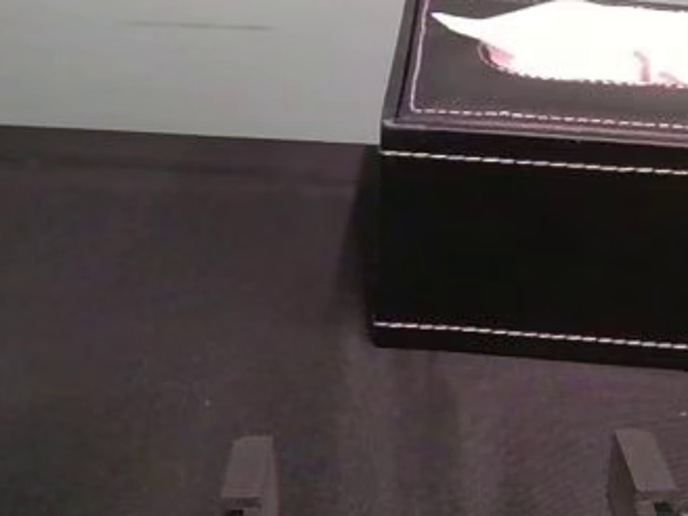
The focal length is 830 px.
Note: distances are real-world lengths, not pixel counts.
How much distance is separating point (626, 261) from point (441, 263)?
6.3 cm

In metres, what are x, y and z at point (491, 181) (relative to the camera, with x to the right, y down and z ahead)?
(0.048, -0.025, 0.264)

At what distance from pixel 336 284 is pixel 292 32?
385mm

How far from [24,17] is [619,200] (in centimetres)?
59.3

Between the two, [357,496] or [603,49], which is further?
[603,49]

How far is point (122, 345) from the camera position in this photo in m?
0.318

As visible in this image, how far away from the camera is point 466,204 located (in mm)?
270

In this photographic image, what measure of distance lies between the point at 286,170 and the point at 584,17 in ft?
0.556

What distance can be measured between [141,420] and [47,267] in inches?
3.94

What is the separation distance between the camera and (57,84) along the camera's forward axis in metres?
0.732

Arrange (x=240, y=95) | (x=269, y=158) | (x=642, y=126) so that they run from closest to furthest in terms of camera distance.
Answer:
(x=642, y=126) < (x=269, y=158) < (x=240, y=95)

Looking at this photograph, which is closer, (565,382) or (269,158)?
(565,382)

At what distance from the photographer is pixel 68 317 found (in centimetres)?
33.0

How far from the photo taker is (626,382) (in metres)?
0.300

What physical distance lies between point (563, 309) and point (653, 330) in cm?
3.4

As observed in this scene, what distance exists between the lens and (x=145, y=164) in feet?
1.368

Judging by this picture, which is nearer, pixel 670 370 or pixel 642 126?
pixel 642 126

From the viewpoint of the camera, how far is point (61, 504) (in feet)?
0.864

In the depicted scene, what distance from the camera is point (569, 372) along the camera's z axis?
0.305m

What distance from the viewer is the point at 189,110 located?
730 mm

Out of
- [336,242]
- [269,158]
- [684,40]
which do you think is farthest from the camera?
[269,158]

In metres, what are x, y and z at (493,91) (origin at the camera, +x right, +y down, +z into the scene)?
(0.051, -0.057, 0.274)

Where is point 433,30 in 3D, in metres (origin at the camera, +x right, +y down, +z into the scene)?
(0.035, -0.088, 0.313)
